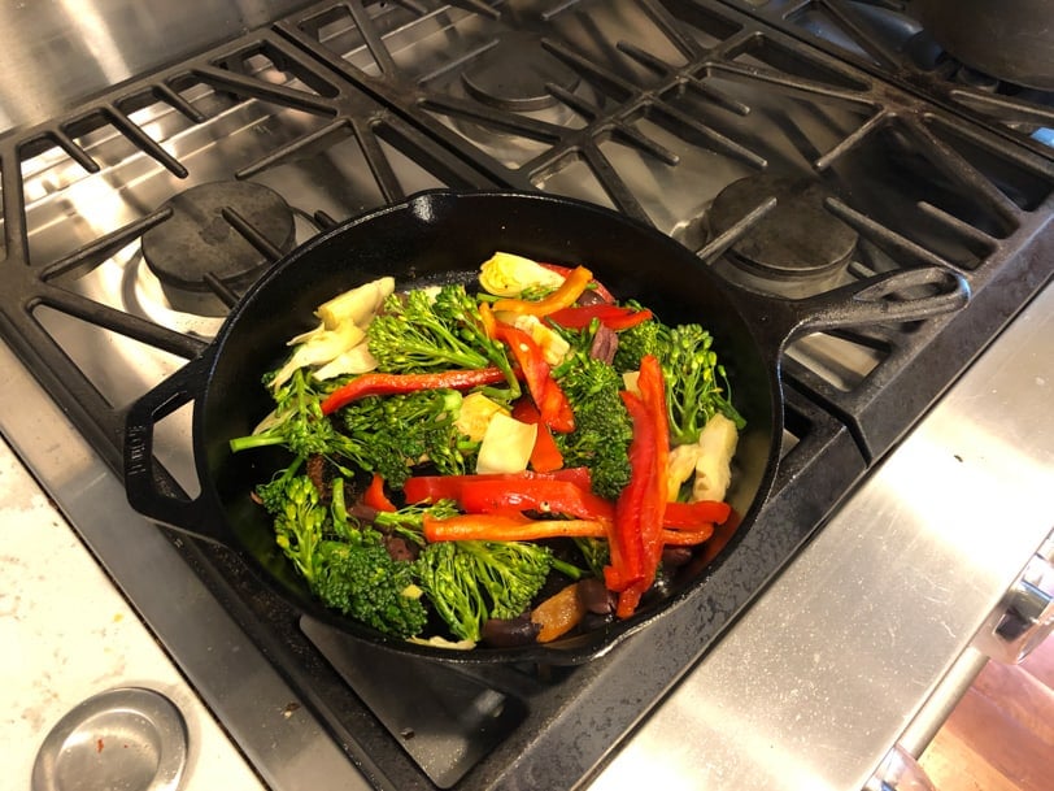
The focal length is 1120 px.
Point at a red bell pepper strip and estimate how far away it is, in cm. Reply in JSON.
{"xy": [535, 529], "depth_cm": 56.5}
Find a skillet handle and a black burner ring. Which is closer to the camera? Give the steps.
Skillet handle: at (865, 303), depth ≈ 60.0 cm
Black burner ring: at (214, 240), depth ≈ 70.2 cm
Compare the depths: 60.0 < 70.2
Answer: skillet handle
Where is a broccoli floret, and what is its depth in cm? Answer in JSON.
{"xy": [347, 560], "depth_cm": 54.6}
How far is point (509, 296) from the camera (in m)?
0.662
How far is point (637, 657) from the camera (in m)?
0.536
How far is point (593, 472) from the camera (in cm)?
58.8
